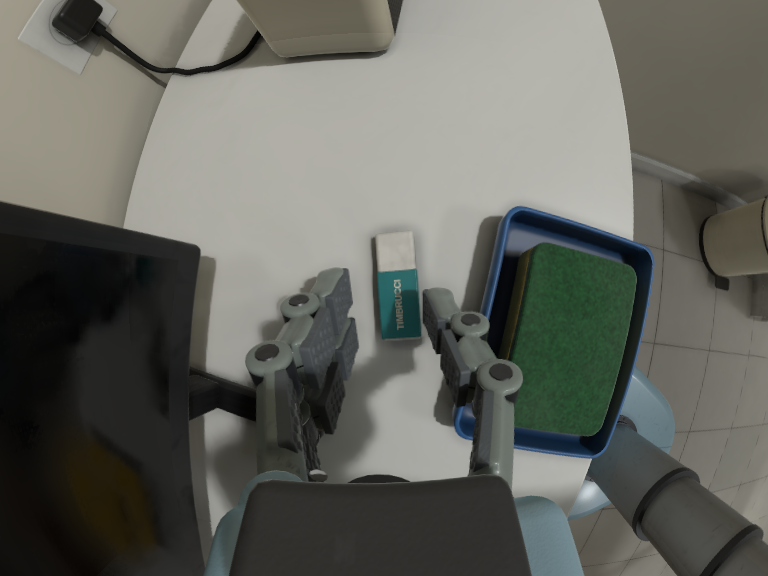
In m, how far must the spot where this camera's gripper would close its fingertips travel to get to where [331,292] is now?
0.03

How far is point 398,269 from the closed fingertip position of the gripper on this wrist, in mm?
44

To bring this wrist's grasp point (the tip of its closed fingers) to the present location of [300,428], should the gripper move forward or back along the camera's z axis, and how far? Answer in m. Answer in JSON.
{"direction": "back", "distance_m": 0.066}

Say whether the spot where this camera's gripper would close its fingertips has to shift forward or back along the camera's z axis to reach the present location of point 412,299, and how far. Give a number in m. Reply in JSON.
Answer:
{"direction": "forward", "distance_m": 0.035}

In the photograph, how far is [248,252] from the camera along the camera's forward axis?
21.0 cm

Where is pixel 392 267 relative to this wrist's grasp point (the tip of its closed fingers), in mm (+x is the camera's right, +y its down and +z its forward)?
(3, -25, 37)

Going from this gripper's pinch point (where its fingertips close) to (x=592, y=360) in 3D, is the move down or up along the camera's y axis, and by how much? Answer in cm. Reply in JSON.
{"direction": "down", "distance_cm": 2.4}

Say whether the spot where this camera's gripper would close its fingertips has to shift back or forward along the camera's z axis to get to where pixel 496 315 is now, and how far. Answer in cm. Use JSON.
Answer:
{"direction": "forward", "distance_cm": 3.5}

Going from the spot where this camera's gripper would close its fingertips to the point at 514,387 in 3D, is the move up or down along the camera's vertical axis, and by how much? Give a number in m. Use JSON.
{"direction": "down", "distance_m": 0.017}

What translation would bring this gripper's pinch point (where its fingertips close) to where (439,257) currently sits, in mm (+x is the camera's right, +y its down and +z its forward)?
(31, -31, 45)

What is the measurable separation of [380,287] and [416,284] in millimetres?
20

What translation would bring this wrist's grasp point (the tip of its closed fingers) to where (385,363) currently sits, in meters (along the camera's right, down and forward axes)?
(-0.001, 0.032, 0.048)

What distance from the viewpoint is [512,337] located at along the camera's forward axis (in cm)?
15.6

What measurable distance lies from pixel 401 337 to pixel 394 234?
0.06m

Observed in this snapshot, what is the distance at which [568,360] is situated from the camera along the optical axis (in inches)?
5.60

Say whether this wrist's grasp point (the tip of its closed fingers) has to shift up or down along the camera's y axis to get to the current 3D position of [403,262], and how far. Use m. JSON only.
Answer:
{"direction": "up", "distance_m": 0.027}

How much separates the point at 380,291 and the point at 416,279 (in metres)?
0.02

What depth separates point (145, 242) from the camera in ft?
0.38

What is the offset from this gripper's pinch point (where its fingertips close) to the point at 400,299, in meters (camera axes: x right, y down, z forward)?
(0.007, -0.007, 0.035)

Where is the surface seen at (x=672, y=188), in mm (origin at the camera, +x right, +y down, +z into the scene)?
(1089, -376, 844)
